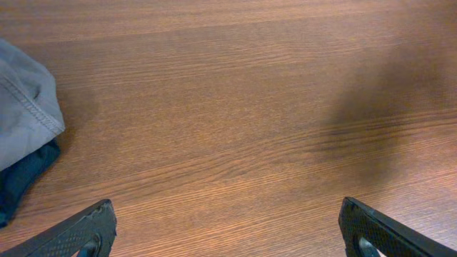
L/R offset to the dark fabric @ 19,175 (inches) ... left 9.1
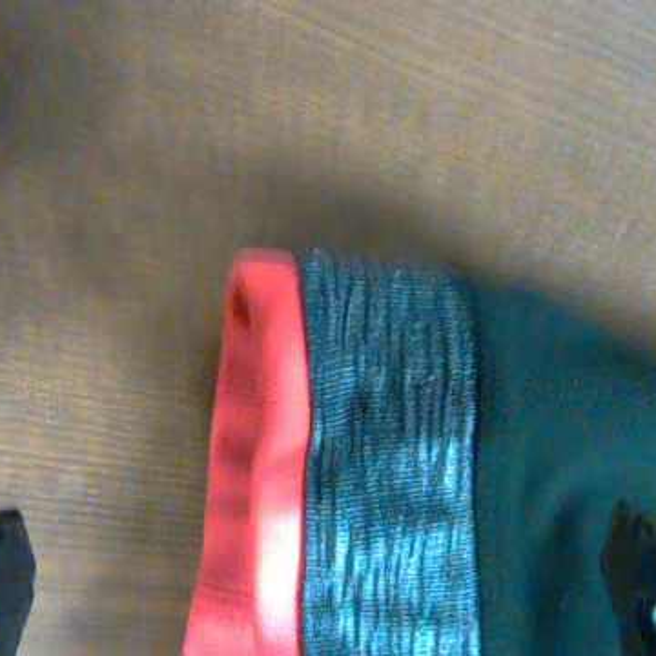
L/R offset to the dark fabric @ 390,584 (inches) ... right 0.6
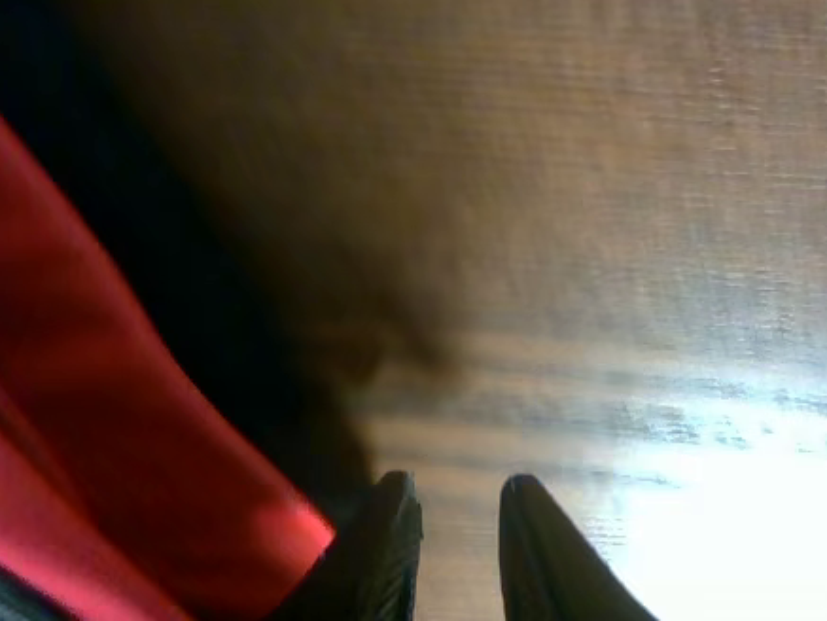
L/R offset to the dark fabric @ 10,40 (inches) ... left 3.1
